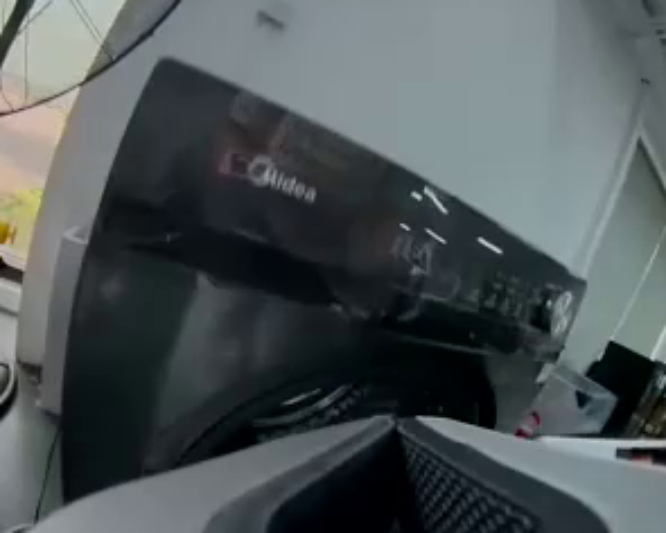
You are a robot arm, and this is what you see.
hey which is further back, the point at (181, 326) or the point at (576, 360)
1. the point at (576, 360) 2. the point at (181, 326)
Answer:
1
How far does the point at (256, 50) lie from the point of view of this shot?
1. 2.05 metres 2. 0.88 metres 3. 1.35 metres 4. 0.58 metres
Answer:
2
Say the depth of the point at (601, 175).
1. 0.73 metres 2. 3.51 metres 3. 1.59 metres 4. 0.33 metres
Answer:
3
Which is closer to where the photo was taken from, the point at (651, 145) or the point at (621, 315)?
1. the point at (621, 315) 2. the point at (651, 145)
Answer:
2
